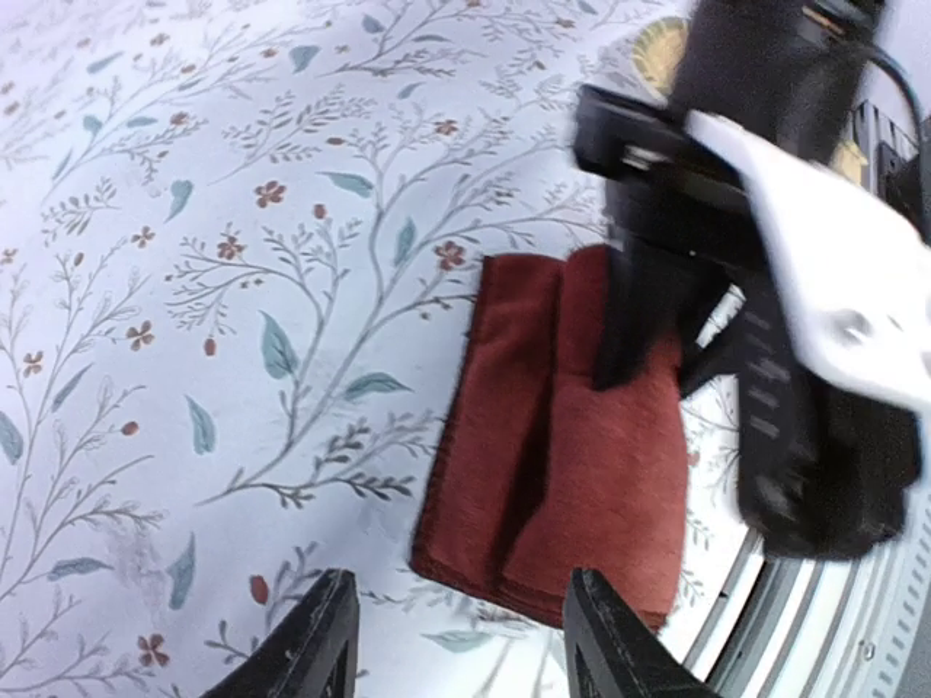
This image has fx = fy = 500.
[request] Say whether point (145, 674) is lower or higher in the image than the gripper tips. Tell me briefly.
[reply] Point (145, 674) is lower in the image.
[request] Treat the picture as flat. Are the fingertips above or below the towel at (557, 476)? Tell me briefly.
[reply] The fingertips appear below the towel at (557, 476) in the picture.
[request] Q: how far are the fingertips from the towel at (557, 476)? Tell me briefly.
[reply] From the fingertips, the distance to the towel at (557, 476) comes to 2.7in.
